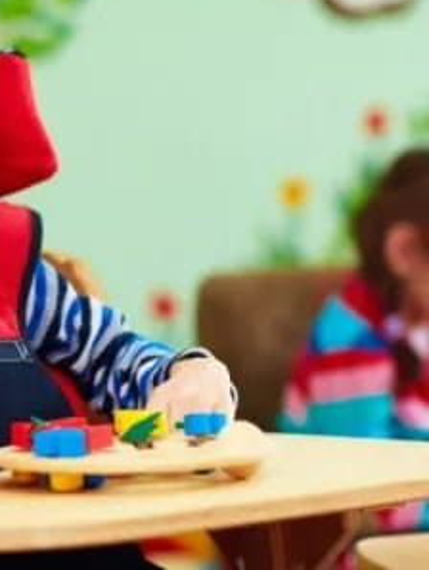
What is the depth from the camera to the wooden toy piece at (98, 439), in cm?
198.0
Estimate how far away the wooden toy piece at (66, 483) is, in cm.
195.5
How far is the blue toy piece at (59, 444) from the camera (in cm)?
194.8
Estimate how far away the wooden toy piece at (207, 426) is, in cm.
202.6
